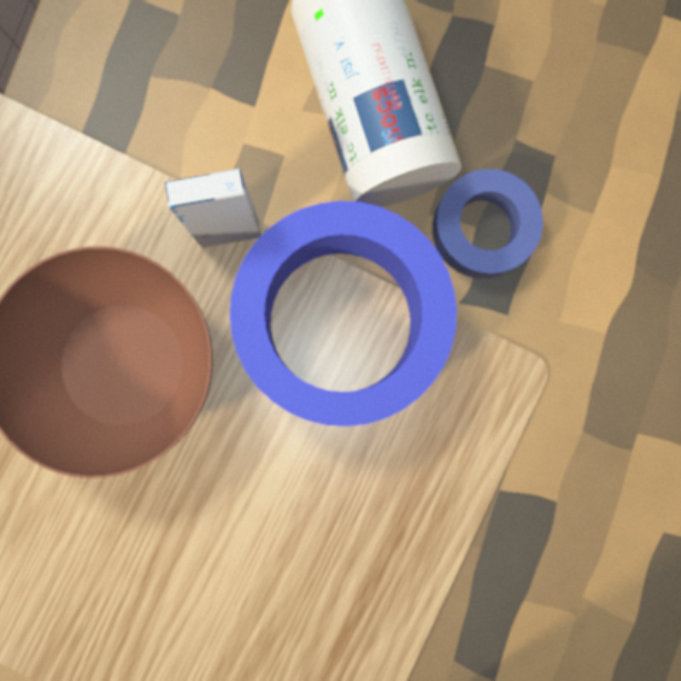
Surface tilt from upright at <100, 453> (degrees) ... 31
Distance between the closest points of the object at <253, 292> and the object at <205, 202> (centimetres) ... 1.0
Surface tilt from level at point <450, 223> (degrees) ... 0
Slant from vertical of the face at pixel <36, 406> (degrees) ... 33
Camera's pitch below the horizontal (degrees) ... 85
